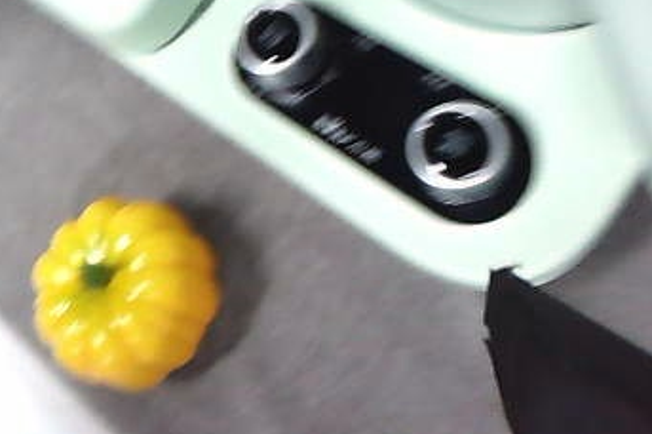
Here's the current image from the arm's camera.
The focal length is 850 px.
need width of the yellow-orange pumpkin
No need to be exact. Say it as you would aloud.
Eight centimetres.
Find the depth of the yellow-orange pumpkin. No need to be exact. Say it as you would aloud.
Thirty-six centimetres.
